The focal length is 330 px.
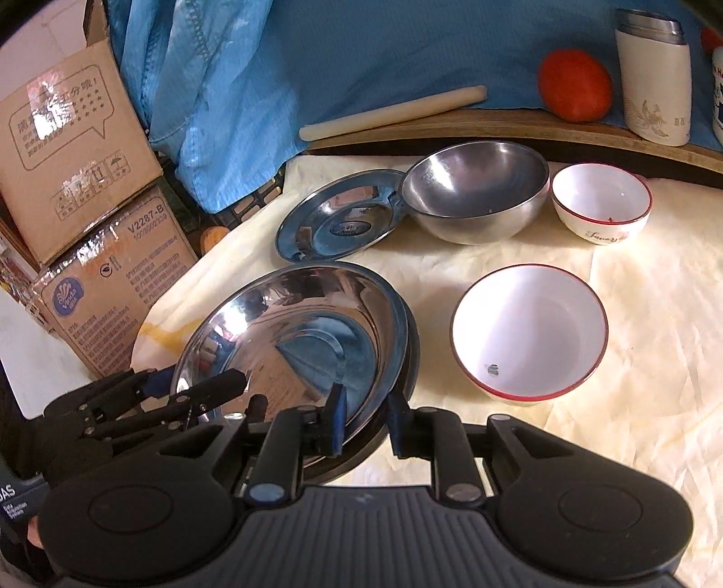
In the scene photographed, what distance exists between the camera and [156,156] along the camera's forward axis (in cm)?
30.1

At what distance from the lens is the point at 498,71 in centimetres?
25.9

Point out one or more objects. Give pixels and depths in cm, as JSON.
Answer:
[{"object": "larger white bowl", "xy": [529, 329], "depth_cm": 19.2}, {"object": "cream cloth", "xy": [633, 317], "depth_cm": 16.4}, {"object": "steel bowl", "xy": [473, 194], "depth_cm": 26.9}]

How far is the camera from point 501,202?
0.248 meters

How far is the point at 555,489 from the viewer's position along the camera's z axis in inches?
1.98

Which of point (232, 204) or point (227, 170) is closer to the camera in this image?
point (227, 170)

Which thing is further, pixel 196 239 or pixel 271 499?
pixel 196 239

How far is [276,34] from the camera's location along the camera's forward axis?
0.926ft

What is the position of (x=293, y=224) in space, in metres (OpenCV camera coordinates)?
(-0.079, -0.098, 0.356)

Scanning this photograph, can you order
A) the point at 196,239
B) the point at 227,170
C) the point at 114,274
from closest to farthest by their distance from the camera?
the point at 114,274, the point at 227,170, the point at 196,239

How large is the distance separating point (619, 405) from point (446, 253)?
0.578 feet

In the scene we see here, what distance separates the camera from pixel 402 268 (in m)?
0.273

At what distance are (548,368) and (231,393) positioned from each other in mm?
185

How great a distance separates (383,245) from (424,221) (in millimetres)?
69

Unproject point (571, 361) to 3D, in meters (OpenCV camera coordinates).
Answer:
(0.119, 0.028, 0.164)

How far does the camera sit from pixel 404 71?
0.310 meters

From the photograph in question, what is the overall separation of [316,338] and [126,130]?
0.979 ft

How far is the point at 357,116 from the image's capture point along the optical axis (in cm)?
33.9
